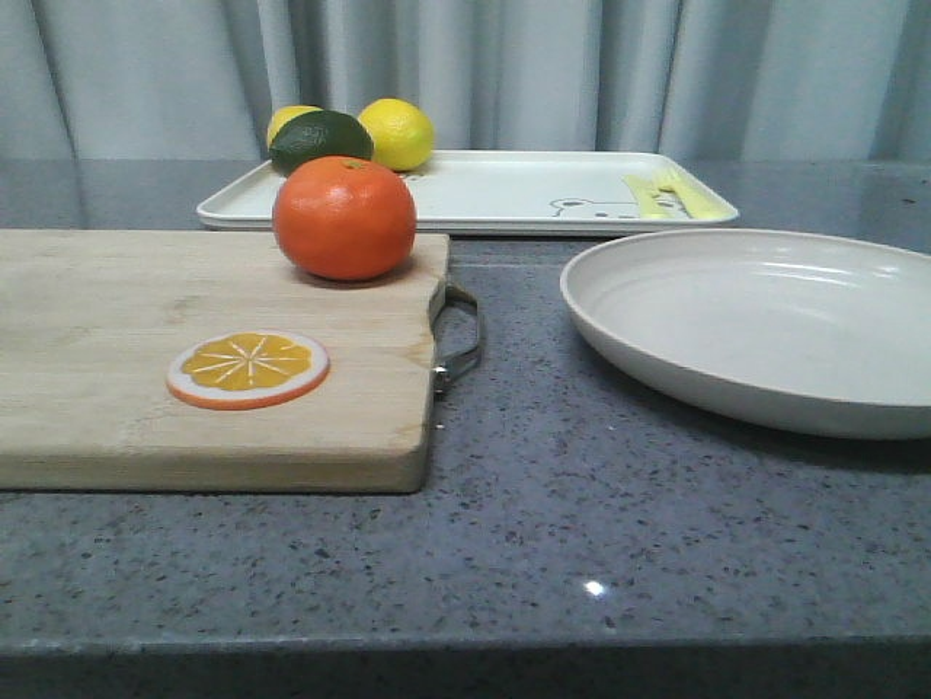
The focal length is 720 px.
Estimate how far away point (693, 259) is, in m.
0.396
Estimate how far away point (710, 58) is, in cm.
73.3
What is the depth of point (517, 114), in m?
0.765
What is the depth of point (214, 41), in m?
0.712
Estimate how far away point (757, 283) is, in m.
0.386
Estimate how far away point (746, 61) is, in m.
0.780
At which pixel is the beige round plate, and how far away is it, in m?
(860, 310), 0.354 m
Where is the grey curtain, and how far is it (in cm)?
(694, 82), 73.5 cm
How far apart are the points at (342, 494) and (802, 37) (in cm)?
76.8
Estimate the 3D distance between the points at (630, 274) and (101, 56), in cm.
64.1
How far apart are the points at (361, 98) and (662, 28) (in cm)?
31.4
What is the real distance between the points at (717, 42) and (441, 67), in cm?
28.3
